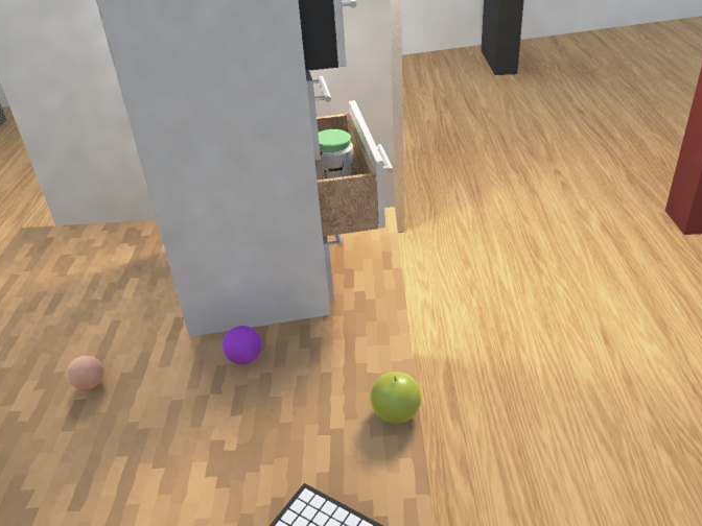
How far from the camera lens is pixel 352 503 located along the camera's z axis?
0.893 meters

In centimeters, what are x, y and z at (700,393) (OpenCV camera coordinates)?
(101.3, 38.0, 184.2)

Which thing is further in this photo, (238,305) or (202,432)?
(238,305)

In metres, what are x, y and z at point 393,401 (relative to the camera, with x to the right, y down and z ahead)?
(0.063, 0.206, 0.960)

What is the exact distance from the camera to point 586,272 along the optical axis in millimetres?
2345

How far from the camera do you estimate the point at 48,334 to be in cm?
123.5

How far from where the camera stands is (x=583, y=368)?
6.412ft

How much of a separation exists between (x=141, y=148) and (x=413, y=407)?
0.565 m

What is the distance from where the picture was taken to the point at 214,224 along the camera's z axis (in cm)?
108.0

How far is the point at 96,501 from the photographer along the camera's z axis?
0.926 metres

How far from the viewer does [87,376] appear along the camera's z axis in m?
1.076

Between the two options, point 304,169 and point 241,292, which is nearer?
point 304,169

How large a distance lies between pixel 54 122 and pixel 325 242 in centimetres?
85.2

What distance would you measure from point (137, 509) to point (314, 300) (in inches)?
18.23

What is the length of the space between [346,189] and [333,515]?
0.523 meters

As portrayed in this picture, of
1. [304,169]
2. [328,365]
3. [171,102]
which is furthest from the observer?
[328,365]

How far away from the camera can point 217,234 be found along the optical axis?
109.1 cm
